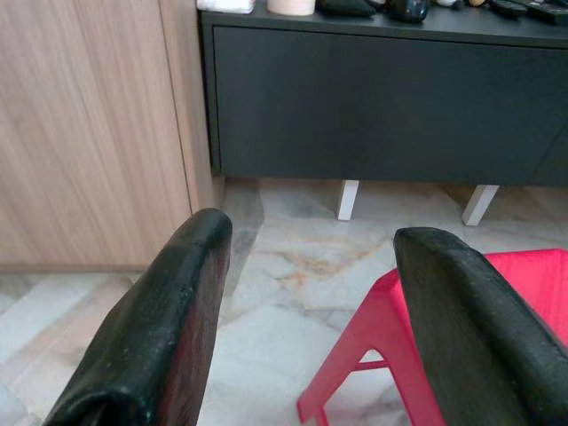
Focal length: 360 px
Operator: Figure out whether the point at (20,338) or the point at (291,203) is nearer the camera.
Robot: the point at (20,338)
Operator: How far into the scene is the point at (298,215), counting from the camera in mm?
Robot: 1098 mm
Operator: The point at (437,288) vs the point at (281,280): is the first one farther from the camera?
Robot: no
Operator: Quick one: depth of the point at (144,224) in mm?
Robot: 713 mm
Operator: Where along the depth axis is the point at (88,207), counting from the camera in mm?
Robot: 676 mm
